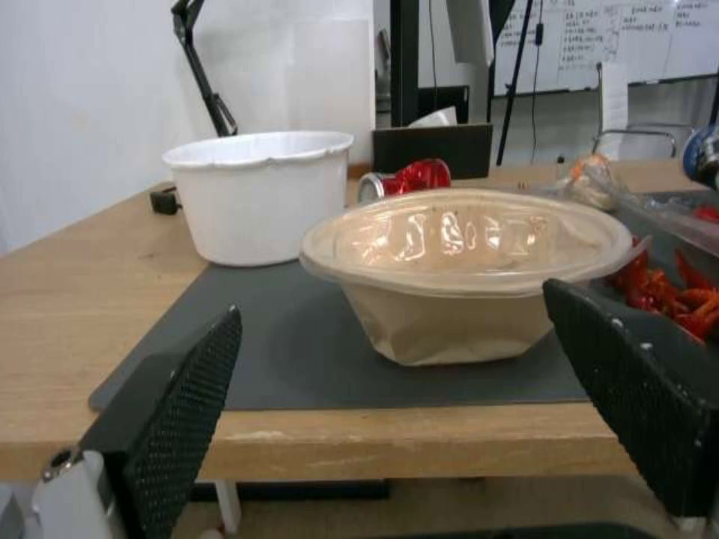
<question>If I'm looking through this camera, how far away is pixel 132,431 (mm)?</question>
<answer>70 mm</answer>
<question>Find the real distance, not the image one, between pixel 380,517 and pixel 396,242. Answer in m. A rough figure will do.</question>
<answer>0.94 m</answer>
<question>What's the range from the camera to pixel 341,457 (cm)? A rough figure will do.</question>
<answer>21 cm</answer>
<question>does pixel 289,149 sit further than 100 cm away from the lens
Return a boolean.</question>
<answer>false</answer>
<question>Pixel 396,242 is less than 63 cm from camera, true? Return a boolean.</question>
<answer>true</answer>
